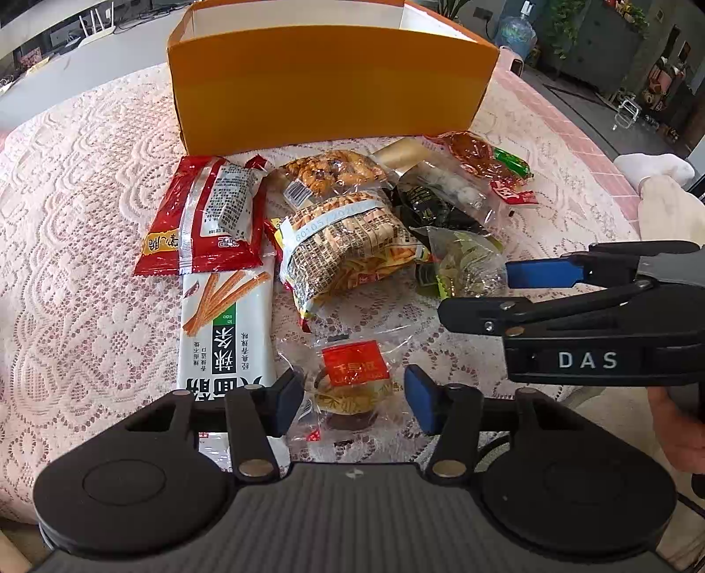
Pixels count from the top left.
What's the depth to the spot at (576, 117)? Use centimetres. 155.5
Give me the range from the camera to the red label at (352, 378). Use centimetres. 13.0
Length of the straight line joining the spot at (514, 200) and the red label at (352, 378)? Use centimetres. 21.1
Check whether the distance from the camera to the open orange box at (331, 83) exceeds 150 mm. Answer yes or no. Yes.
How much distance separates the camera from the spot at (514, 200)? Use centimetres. 24.5
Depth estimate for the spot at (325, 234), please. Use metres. 0.173
